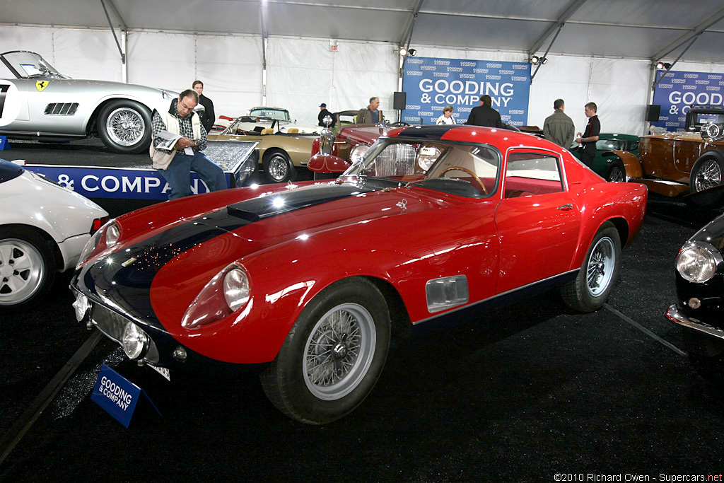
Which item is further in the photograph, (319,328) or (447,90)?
(447,90)

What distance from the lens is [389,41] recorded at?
16.2m

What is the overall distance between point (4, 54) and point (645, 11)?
53.0 ft

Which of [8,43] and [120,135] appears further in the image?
[8,43]

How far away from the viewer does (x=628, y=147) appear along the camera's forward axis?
12.9 metres

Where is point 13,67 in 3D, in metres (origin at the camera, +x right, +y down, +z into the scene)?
(-4.14, -2.06, 5.72)

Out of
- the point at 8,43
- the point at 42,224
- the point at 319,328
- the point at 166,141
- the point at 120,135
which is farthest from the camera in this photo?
the point at 8,43

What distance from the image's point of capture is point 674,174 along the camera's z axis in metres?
7.33

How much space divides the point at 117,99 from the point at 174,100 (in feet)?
4.46

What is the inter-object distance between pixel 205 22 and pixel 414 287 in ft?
51.1

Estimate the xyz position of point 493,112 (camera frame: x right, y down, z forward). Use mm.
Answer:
(2205, -2163, 8062)

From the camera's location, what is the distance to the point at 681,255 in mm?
2578

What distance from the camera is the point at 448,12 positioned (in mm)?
14453

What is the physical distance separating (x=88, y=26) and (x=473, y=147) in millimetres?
16372

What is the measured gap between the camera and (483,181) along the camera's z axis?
111 inches

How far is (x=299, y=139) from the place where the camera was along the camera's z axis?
389 inches

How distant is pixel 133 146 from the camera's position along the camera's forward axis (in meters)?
5.77

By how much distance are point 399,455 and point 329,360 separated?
0.49 meters

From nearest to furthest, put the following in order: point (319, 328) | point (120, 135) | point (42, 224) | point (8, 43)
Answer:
point (319, 328) → point (42, 224) → point (120, 135) → point (8, 43)

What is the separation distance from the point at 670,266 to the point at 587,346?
98.7 inches

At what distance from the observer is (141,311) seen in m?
1.89

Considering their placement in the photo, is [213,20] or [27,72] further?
[213,20]

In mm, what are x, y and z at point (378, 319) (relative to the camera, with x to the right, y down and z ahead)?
(75, 356, 2186)
